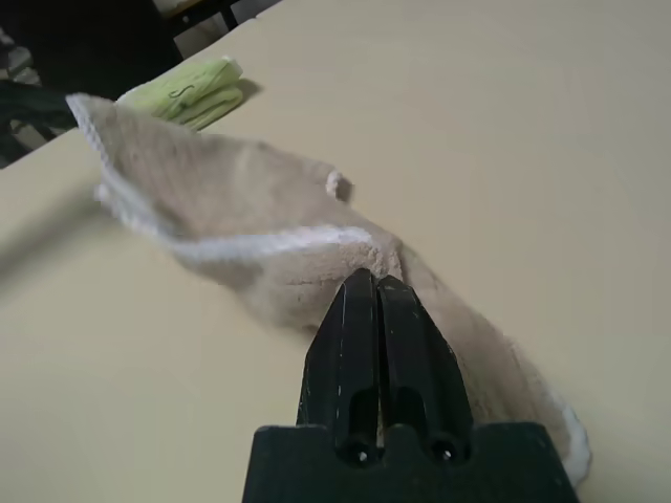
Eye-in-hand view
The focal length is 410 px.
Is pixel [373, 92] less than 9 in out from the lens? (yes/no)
No
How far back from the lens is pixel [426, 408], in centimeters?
7.6 cm
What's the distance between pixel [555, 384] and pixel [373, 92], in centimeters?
36.8 cm
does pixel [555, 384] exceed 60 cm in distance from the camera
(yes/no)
No
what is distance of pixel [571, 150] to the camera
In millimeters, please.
329 mm
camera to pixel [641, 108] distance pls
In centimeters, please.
33.8 cm
